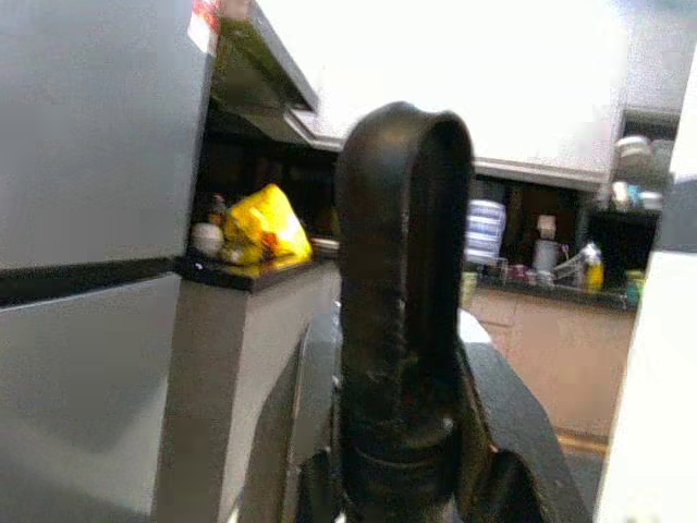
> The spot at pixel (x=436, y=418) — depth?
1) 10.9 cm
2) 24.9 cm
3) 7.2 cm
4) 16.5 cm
3) 7.2 cm
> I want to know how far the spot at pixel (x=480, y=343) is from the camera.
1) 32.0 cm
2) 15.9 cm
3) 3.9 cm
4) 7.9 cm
4) 7.9 cm
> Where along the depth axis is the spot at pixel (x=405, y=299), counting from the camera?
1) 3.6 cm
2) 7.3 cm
2) 7.3 cm
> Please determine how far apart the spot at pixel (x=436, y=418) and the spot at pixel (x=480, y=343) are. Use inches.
0.6 in
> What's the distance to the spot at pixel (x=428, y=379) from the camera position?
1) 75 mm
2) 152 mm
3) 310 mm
1) 75 mm
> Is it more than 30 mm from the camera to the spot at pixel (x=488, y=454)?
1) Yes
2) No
1) Yes
